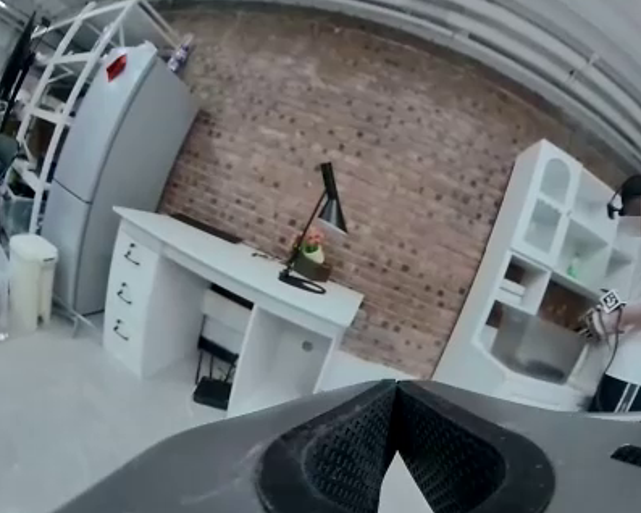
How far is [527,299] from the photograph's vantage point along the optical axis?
939mm

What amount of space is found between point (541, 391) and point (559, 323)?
888mm

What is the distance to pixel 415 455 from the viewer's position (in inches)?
3.18

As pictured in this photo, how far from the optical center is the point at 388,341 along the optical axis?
1.335m

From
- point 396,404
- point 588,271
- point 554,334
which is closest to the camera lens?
point 396,404

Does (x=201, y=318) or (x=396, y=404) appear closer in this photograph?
(x=396, y=404)

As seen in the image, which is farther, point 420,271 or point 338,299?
point 420,271

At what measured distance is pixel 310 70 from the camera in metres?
1.401

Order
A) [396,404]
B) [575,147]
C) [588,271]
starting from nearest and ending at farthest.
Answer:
[396,404]
[588,271]
[575,147]

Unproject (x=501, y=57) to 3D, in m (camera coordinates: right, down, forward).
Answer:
(1.039, -1.308, 1.005)

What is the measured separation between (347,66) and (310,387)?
6.440 ft

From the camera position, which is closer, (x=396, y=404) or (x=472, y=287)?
(x=396, y=404)

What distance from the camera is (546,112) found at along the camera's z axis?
3.489 feet

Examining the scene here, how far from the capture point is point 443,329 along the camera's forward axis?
1.265 meters

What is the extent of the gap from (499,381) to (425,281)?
0.712 metres

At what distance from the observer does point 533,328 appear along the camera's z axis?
649 mm

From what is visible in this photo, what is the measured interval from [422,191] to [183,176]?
1.537 metres

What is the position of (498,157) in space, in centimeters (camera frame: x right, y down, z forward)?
(104.3, -63.2, 116.3)

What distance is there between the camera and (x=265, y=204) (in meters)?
1.470

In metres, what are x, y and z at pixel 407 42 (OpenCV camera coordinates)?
(0.486, -1.455, 1.264)

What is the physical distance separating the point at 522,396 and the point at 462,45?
2.029 meters

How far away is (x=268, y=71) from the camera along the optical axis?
4.792ft

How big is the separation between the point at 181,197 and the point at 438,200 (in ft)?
5.335
